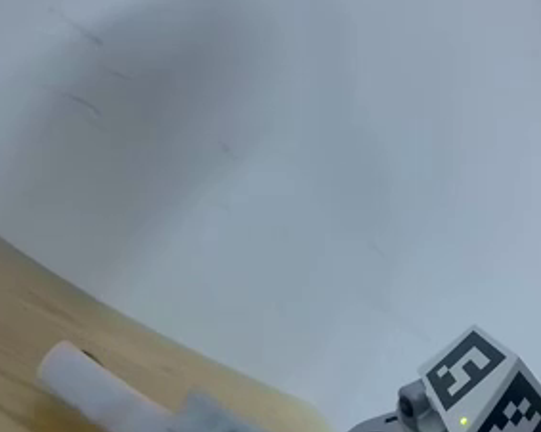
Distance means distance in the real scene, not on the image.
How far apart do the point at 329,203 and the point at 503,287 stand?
2.015 feet

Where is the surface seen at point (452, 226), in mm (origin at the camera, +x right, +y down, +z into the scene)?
(368, 5, 526)

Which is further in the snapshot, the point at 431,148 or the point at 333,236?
the point at 431,148

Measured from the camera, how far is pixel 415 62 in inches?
18.73

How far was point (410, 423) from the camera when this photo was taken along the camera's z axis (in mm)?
160

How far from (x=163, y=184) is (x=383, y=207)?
0.33m

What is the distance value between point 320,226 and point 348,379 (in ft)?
0.97

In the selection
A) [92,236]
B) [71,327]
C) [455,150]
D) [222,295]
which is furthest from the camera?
[455,150]

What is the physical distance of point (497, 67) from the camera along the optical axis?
553mm

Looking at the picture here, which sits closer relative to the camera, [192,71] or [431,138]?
[192,71]

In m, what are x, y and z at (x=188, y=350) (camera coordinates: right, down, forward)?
(-0.121, 0.180, 0.376)

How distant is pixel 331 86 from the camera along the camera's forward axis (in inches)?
16.94

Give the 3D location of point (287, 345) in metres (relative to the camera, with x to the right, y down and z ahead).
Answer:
(0.022, 0.201, 0.425)

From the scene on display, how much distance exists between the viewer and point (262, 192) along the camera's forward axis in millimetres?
407

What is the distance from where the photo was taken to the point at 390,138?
1.528 ft

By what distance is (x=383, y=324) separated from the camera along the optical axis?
480 mm

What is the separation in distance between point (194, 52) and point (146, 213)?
0.21 metres

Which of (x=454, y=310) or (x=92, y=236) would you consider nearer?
(x=92, y=236)

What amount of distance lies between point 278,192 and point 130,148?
193 mm

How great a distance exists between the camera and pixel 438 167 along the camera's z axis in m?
0.50

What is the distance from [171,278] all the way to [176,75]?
0.826ft

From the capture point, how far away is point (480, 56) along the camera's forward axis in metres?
0.53

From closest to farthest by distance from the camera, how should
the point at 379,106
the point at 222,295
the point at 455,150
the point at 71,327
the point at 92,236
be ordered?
the point at 71,327 → the point at 92,236 → the point at 222,295 → the point at 379,106 → the point at 455,150
